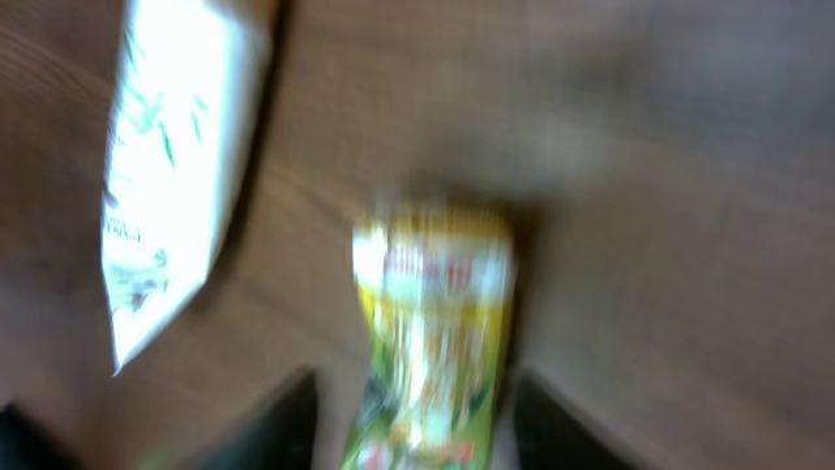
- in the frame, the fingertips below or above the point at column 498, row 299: below
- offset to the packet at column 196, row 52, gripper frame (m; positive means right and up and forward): -0.086, 0.067, 0.106
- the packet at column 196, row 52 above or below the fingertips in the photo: above
